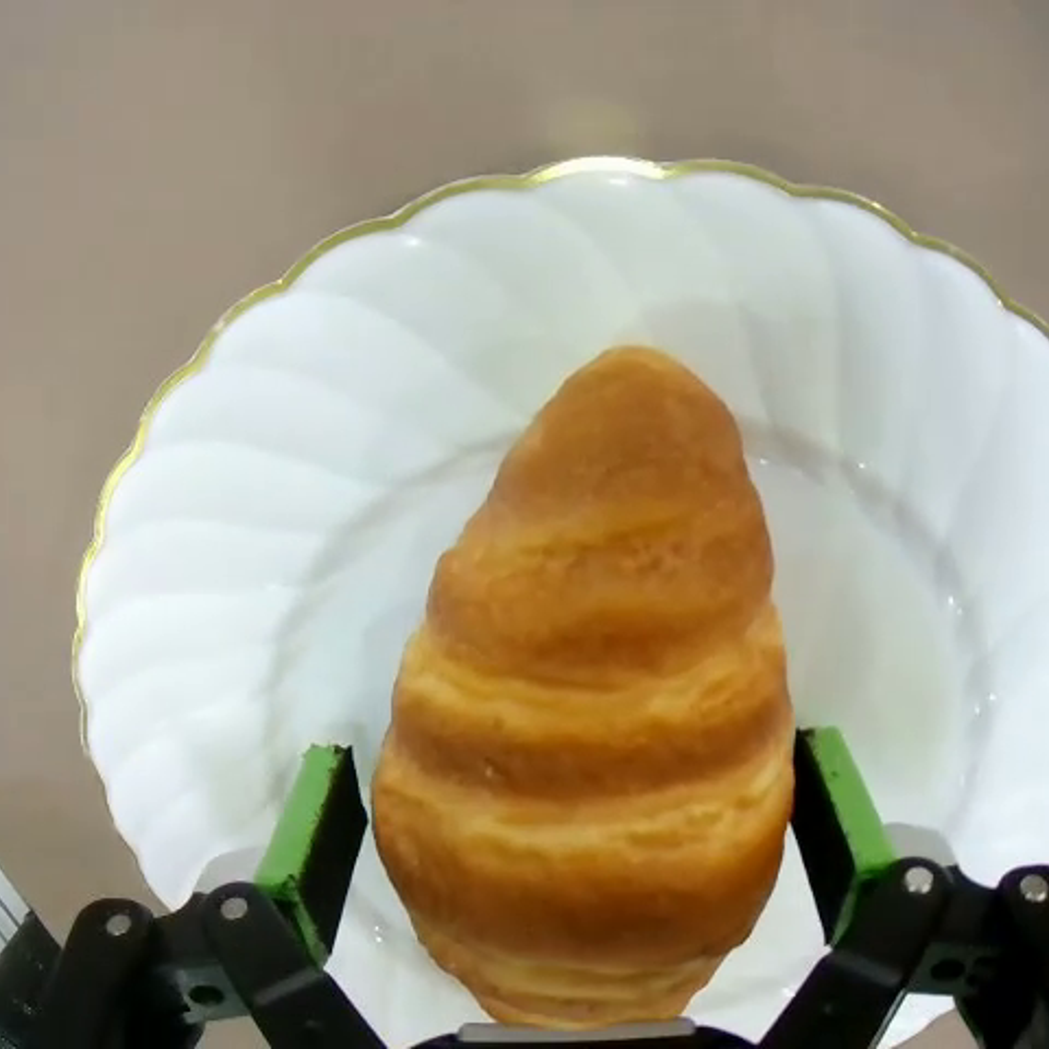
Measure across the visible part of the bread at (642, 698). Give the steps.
Real size ≈ 5.9 cm
Edge pixels: (404, 651), (794, 729)
Size in pixels = √((794 - 404)² + (729 - 651)²) = 398 px
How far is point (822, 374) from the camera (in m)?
0.116
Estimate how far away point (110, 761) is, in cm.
14.5
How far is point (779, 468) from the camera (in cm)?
12.5
